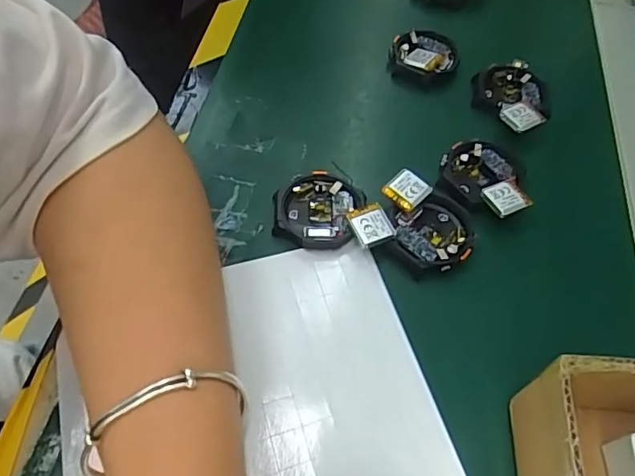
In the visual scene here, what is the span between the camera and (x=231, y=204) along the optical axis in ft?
1.008

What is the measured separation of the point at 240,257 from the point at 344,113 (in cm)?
12.7

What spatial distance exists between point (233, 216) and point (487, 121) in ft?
0.590

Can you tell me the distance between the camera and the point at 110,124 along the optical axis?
22.7cm

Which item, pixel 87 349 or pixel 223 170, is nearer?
pixel 87 349

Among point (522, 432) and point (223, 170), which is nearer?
point (522, 432)

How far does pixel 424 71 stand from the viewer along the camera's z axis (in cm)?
36.6

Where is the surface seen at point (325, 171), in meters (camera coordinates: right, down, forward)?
(0.005, -0.040, 0.312)

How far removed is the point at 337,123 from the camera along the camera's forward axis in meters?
0.345

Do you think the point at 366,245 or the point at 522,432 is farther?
the point at 366,245

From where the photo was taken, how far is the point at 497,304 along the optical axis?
29.5 cm

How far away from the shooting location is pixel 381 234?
28.6 centimetres

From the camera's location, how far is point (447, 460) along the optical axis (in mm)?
236

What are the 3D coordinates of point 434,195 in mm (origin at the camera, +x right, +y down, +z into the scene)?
(69, -25, 306)

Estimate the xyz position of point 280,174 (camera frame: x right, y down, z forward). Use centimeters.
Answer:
(-2.3, -3.9, 31.8)

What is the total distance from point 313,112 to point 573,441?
244 mm

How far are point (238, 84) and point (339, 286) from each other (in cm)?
16.9

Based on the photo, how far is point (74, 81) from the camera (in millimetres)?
225

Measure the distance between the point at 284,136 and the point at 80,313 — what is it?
17.0cm

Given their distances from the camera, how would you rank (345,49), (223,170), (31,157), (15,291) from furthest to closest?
1. (15,291)
2. (345,49)
3. (223,170)
4. (31,157)

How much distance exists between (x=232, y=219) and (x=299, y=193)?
0.042 m

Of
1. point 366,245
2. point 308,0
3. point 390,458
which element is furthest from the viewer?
point 308,0

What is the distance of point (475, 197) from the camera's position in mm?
310
